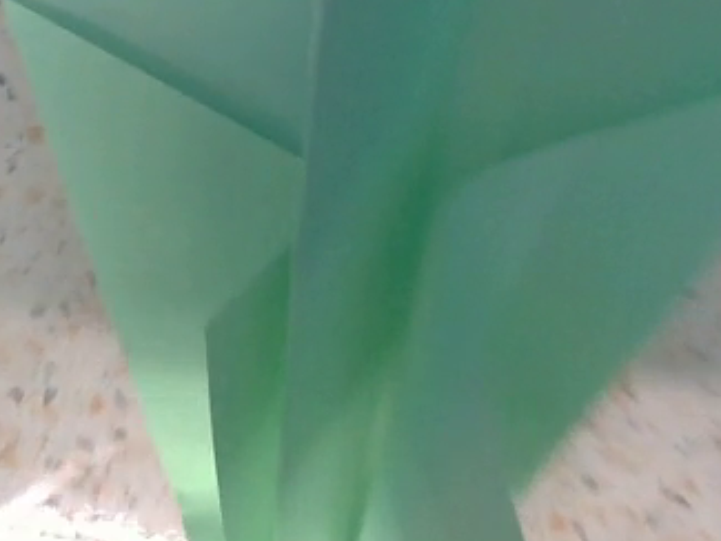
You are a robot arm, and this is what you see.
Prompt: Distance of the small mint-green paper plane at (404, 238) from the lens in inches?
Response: 5.1 inches

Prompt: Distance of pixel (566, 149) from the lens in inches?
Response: 5.0 inches

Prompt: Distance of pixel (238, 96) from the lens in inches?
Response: 4.9 inches

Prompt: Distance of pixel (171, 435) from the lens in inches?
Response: 5.3 inches

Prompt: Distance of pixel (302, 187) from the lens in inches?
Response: 5.0 inches

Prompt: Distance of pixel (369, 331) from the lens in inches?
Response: 5.1 inches

